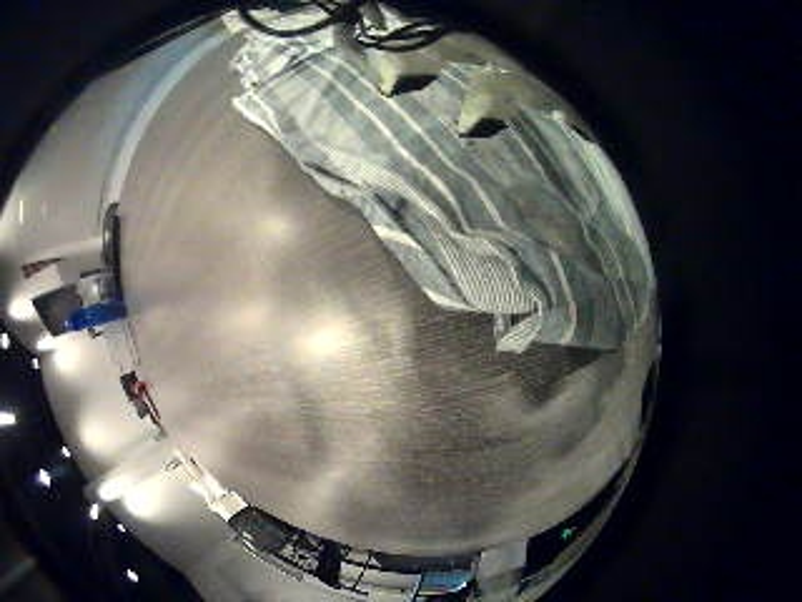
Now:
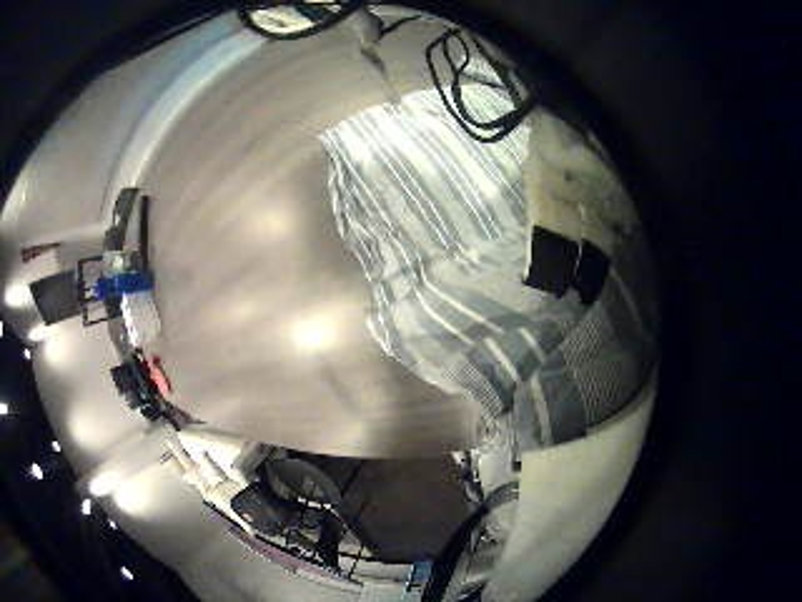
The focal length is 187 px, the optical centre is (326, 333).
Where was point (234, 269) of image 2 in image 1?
[162, 314]
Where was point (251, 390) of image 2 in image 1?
[209, 449]
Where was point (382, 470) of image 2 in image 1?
hidden
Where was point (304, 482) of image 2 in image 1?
hidden
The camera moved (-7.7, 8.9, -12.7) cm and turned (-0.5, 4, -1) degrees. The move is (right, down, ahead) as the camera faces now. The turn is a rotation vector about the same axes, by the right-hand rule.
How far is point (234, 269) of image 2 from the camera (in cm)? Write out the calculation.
Match in image 1: (162, 314)
Lens distortion: too large to triangulate
Depth ≈ 32.7 cm
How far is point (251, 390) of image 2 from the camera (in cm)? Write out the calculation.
Match in image 1: (209, 449)
Lens distortion: too large to triangulate
Depth ≈ 39.8 cm
